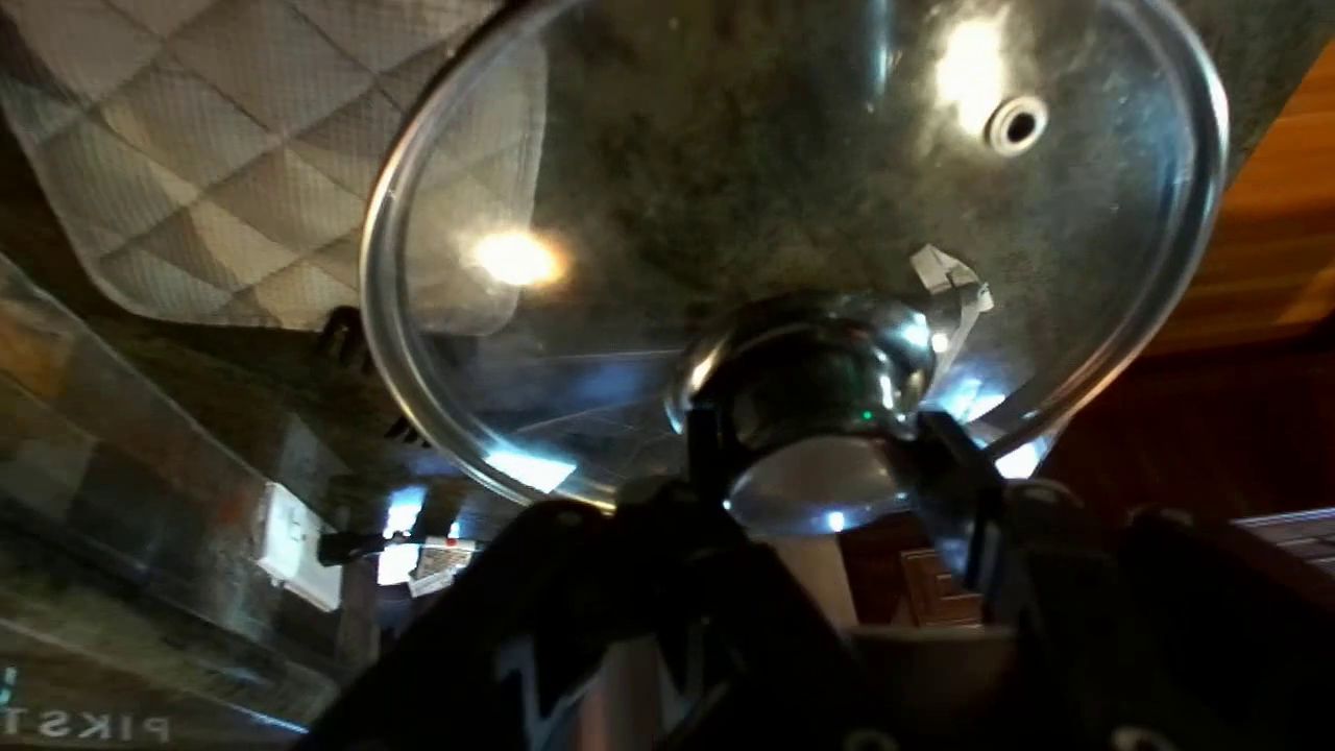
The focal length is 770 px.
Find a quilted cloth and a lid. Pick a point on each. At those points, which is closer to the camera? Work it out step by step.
Quilted cloth: pixel (205, 113), depth ≈ 31.3 cm
Lid: pixel (674, 160), depth ≈ 16.4 cm
Depths: 16.4 < 31.3
Closer to the camera: lid
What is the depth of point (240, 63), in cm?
29.6
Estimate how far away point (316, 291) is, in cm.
41.0
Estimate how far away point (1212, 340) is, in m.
1.82
